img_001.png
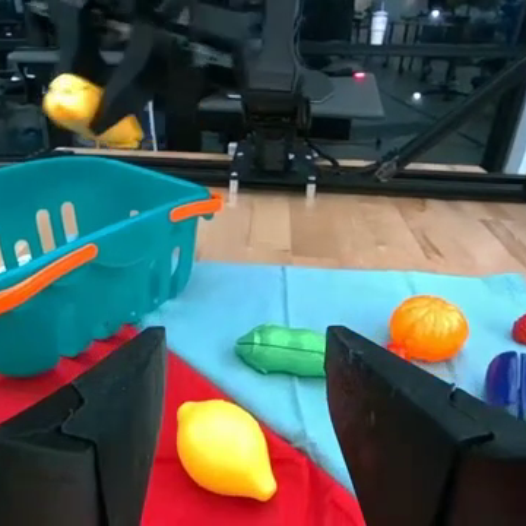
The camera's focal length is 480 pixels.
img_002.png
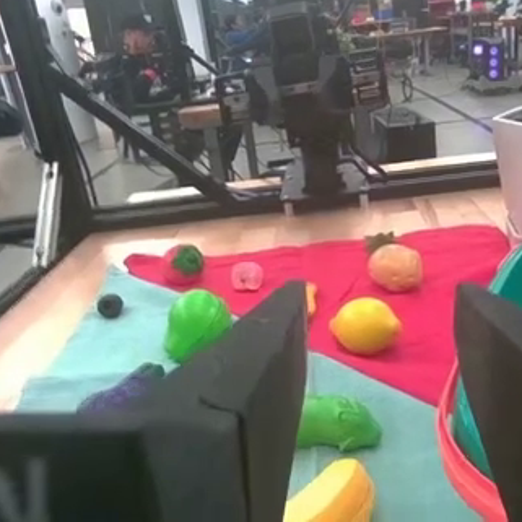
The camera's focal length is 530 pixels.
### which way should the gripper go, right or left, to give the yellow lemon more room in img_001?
right

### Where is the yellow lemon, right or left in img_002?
right

